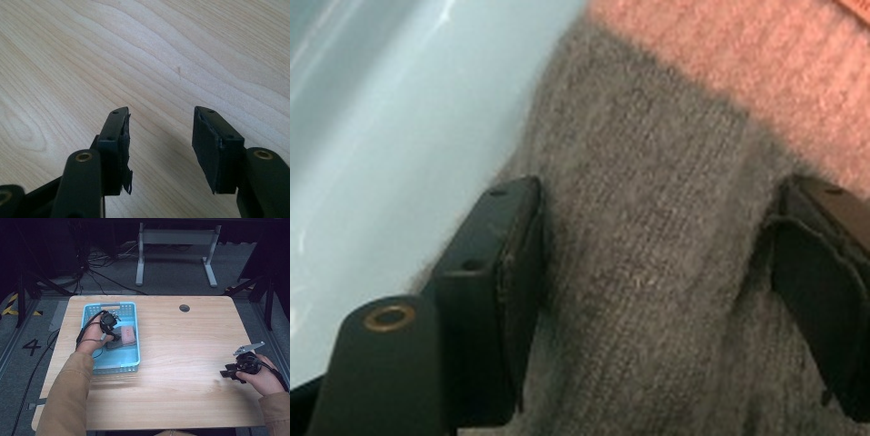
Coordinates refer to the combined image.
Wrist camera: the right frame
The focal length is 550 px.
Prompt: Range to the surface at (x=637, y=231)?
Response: ~0.095 meters.

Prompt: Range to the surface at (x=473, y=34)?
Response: ~0.146 meters.

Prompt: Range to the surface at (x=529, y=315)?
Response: ~0.089 meters.

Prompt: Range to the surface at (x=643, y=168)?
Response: ~0.096 meters.

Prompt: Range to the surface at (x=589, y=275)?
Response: ~0.096 meters.

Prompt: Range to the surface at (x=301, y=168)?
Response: ~0.149 meters.

